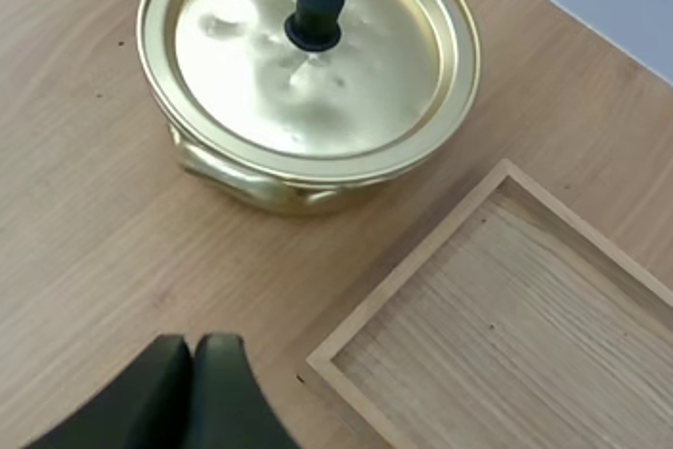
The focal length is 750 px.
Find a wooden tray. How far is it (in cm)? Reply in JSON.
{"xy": [582, 369], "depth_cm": 36.1}
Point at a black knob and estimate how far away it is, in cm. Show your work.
Pixel: (318, 12)
Endpoints: (292, 13), (339, 18)
Apparent size = sqrt((339 - 292)^2 + (18 - 13)^2) = 47 px
Real size: about 2.2 cm
Distance from the camera = focal length * real size / apparent size = 750 * 2.2 / 47 = 35.1 cm
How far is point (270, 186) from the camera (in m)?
0.327
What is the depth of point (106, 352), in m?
0.349
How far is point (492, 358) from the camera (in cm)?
36.0
